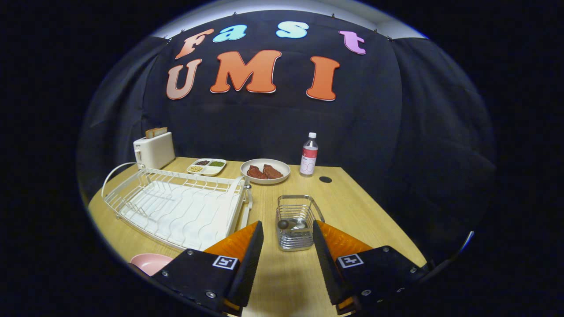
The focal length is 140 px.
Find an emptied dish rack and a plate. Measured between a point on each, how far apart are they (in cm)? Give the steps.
Emptied dish rack: pixel (183, 206), depth ~ 28.6 cm
Plate: pixel (280, 166), depth ~ 61.7 cm
Offset in the image plane ~ 26.6 cm
Depth offset = 61.7 - 28.6 = 33.1 cm
Straight-line distance = sqrt(offset in the image plane**2 + depth offset**2) = sqrt(26.6**2 + 33.1**2) = 42.5 cm
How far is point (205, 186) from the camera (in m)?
0.385
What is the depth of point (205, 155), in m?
0.702
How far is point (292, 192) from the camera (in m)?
0.452
